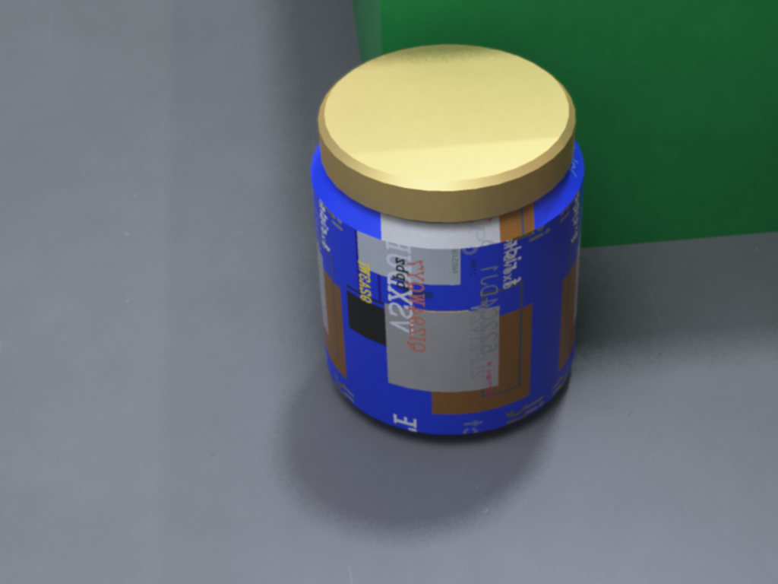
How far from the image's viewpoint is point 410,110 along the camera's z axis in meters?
0.47

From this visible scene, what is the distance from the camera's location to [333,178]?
461 mm

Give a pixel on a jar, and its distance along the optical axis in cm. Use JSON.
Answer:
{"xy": [448, 236], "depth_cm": 44.8}

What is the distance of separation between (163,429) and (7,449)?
5.0 centimetres

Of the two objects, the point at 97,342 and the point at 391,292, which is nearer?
the point at 391,292

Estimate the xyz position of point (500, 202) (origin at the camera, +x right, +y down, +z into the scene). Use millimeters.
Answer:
(31, -25, 445)

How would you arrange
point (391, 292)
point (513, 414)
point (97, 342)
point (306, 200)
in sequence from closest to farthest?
point (391, 292) < point (513, 414) < point (97, 342) < point (306, 200)

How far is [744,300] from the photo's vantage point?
0.55m

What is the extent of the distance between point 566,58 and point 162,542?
0.665 feet

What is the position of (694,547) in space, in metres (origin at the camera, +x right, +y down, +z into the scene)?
(0.090, 0.075, 0.465)

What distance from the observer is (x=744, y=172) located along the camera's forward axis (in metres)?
0.56

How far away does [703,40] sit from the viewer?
52.2 centimetres

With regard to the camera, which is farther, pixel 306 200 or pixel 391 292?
pixel 306 200

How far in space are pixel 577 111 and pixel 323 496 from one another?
0.16 metres

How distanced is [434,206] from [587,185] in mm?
127

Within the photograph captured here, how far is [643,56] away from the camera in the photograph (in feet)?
1.72

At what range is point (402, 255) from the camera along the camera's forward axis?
45.3 centimetres

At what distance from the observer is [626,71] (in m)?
0.53
